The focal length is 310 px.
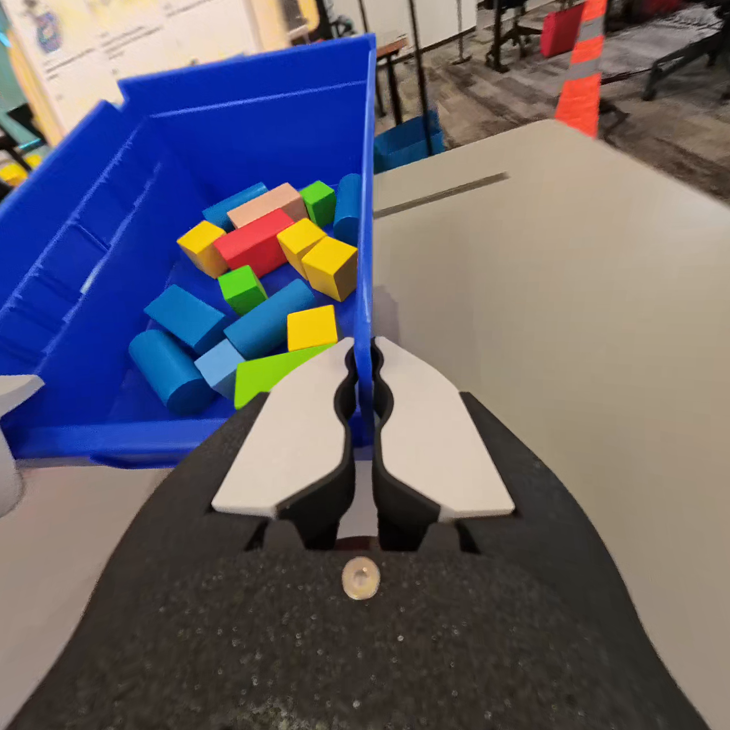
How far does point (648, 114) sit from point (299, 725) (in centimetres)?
286.4

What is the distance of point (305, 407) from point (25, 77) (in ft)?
2.042

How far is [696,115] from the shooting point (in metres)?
1.665

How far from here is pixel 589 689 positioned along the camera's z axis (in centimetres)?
3.9

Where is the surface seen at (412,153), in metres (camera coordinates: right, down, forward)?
(0.288, -1.273, 1.856)

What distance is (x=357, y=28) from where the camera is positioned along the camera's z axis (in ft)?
11.965

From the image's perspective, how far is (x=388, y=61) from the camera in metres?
1.937

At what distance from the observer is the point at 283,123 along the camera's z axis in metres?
0.270

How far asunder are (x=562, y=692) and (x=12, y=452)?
0.221 m

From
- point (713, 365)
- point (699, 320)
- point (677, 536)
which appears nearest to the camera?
point (677, 536)

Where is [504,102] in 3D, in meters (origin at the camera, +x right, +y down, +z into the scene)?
(1.185, -2.221, 2.607)

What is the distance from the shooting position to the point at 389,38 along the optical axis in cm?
174.5

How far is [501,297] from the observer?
0.307 meters

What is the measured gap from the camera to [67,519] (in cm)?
27.9

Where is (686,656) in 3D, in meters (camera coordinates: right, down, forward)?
(0.144, 0.131, 0.138)

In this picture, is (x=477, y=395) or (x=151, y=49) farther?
(x=151, y=49)

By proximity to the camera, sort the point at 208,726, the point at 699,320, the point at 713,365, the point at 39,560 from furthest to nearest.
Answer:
1. the point at 39,560
2. the point at 699,320
3. the point at 713,365
4. the point at 208,726

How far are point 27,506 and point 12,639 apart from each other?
123 mm

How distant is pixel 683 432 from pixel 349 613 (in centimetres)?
24.9

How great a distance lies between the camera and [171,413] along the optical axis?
191 mm

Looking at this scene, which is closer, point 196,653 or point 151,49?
point 196,653

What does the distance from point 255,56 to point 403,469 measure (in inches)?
12.86

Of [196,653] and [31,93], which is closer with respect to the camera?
[196,653]
